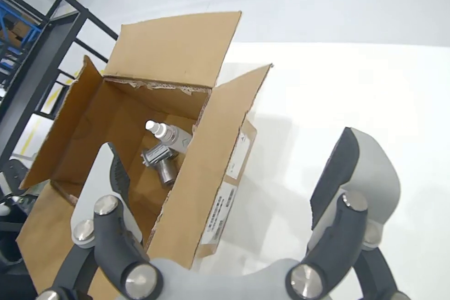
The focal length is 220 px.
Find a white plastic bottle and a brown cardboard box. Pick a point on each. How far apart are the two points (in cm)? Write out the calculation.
White plastic bottle: pixel (172, 136), depth ≈ 38.2 cm
Brown cardboard box: pixel (162, 69), depth ≈ 35.8 cm
Difference across the image ≈ 11.1 cm
Depth difference = 38.2 - 35.8 = 2.4 cm
Total distance = √(difference across the image² + depth difference²) = √(11.1² + 2.4²) = 11.4 cm
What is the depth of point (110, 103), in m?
0.474
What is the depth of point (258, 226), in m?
0.356
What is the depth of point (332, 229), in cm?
6.7
